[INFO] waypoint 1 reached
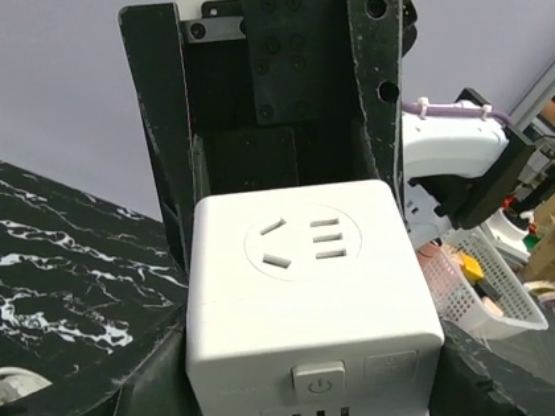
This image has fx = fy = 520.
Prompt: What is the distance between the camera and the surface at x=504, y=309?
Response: 42.8 inches.

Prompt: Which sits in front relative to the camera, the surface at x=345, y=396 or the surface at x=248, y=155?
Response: The surface at x=345, y=396.

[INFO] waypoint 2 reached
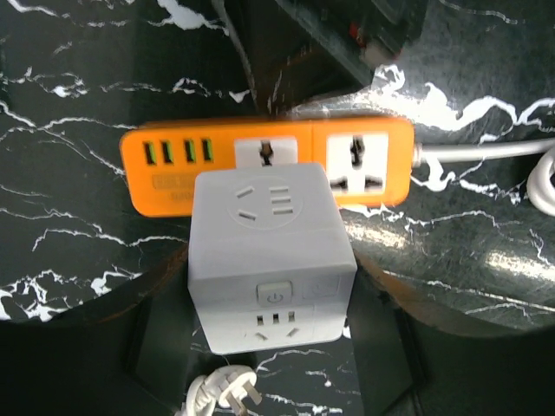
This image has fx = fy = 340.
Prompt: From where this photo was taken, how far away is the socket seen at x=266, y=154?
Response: 7.2 inches.

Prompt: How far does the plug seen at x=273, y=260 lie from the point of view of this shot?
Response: 4.5 inches.

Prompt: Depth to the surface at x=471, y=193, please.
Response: 8.9 inches.

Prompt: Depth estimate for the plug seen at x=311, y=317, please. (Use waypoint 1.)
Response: 4.5 inches.

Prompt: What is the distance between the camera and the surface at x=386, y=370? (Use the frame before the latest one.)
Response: 4.5 inches.

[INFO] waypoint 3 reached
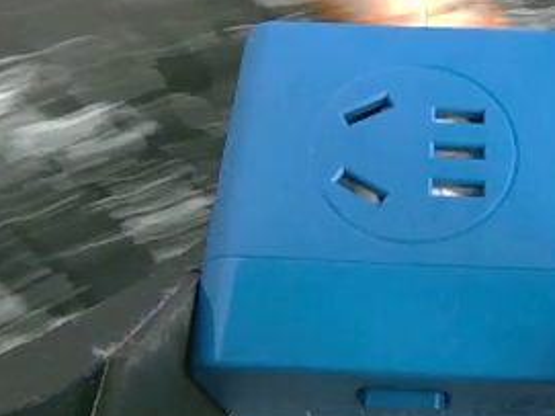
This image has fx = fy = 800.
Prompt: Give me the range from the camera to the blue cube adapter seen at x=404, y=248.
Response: 4.4 inches.

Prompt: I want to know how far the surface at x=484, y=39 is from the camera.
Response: 4.9 inches.

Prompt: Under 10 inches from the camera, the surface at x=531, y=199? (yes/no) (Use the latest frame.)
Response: Yes.

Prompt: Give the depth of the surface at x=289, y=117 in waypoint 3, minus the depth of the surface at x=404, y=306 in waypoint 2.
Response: 1.6 inches.

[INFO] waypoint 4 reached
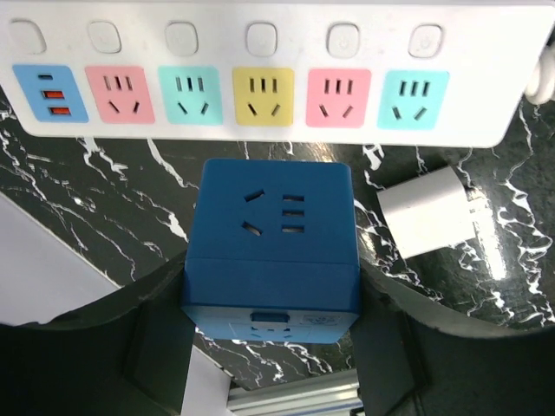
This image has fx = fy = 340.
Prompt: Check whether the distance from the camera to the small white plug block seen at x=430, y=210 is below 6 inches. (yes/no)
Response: No.

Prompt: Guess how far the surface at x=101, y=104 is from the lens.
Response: 7.8 inches.

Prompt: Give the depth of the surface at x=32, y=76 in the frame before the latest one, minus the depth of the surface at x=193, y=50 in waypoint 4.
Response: 13.0 inches.

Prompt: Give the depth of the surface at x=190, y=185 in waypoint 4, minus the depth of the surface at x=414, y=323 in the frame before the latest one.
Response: 6.5 inches.

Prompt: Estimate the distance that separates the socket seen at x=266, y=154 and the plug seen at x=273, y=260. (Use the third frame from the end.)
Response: 3.3 inches.

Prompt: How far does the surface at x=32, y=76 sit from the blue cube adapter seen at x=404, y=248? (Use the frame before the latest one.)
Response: 17.2 inches.

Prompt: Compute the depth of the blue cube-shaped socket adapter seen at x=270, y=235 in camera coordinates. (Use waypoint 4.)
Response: 4.5 inches.

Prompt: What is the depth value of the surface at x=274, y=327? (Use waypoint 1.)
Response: 4.4 inches.

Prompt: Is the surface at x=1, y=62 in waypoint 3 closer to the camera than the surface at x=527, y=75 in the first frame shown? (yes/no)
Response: Yes.

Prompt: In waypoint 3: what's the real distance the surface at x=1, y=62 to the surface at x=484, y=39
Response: 17.1 inches.

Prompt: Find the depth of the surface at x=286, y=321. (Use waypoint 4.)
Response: 4.4 inches.

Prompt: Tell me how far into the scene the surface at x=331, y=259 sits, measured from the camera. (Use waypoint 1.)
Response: 5.0 inches.

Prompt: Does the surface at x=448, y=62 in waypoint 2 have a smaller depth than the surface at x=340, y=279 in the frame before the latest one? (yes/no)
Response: No.

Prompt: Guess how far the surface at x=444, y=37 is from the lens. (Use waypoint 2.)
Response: 7.6 inches.

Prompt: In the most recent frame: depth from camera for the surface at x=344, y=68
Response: 7.1 inches.

